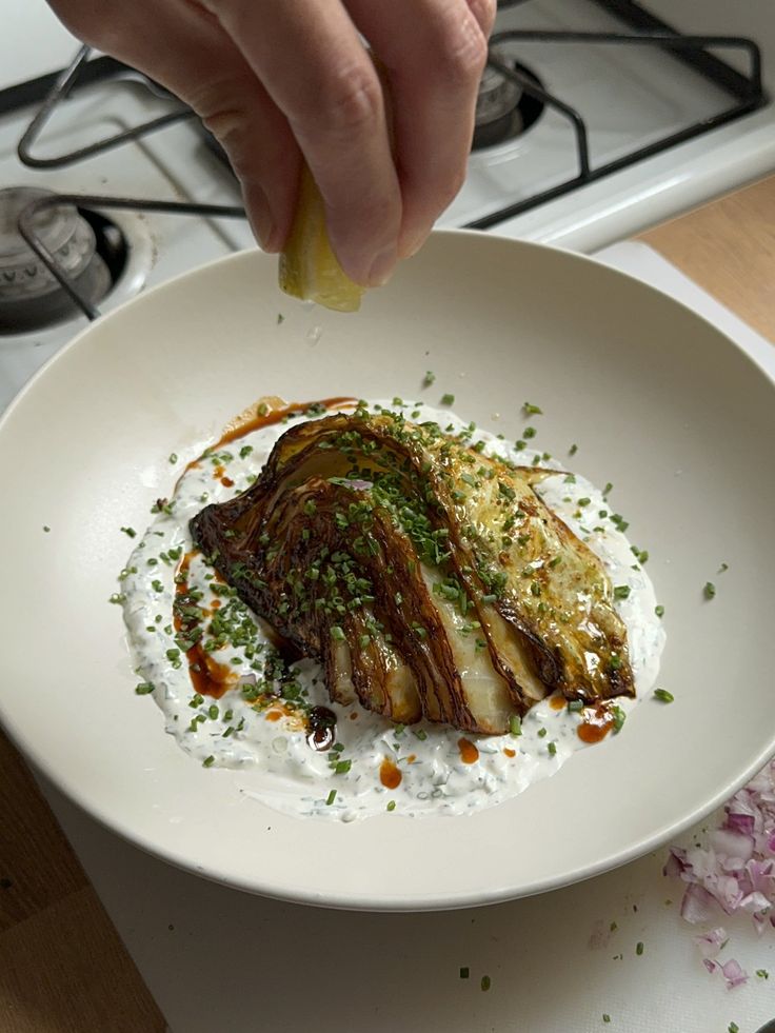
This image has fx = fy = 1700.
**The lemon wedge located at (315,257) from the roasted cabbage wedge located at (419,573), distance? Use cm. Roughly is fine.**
11 cm

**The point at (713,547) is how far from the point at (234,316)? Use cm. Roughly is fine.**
20 cm

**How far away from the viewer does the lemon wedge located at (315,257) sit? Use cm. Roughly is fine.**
49 cm

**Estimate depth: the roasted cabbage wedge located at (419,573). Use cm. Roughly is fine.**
55 cm

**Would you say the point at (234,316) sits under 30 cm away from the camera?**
no

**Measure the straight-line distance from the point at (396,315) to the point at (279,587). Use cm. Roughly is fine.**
13 cm

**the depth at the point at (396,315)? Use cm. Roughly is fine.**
64 cm

